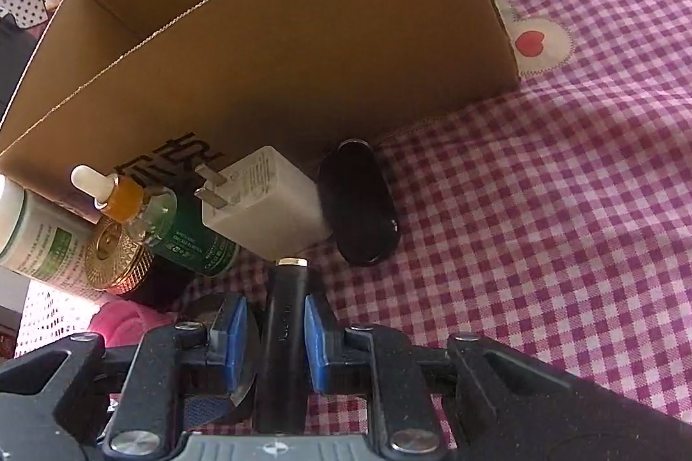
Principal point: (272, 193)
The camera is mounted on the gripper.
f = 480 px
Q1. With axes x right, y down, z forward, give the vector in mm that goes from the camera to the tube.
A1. (3, 38, 127)

